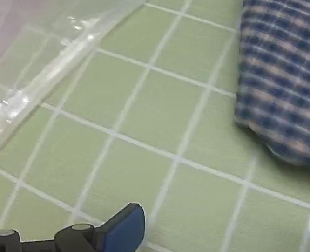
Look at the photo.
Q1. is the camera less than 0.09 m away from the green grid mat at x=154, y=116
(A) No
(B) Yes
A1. A

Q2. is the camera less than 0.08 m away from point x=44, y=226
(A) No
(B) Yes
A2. A

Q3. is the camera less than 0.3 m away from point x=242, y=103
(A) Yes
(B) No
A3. A

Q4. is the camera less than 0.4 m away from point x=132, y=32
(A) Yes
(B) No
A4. A

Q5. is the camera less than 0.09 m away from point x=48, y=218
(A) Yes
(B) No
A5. B

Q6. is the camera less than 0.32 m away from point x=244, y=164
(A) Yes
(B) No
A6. A

